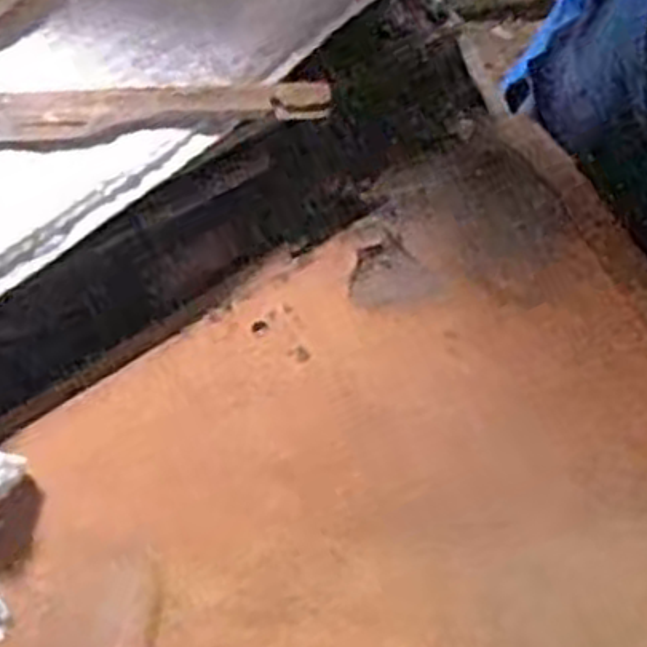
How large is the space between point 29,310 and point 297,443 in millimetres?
142

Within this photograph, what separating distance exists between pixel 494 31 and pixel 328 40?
0.97m

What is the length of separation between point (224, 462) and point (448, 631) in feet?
0.41

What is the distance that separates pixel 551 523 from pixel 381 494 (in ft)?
0.26

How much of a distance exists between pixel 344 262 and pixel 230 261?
5.9 centimetres

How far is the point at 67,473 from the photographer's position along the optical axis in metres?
0.53

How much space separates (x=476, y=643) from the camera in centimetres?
52.1

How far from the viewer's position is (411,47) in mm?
562

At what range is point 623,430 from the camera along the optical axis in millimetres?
539

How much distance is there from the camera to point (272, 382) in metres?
0.54

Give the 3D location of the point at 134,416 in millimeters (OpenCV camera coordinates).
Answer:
(-88, 43, 538)

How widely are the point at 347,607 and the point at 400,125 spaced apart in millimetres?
231

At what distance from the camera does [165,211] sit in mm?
549

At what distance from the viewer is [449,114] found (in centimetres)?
57.1

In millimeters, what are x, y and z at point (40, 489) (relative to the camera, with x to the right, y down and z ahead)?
(-131, 77, 532)

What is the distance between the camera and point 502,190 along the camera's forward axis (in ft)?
1.83

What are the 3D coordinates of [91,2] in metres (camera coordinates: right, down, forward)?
(-0.112, -0.155, 0.546)

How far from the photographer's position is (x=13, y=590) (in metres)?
0.52
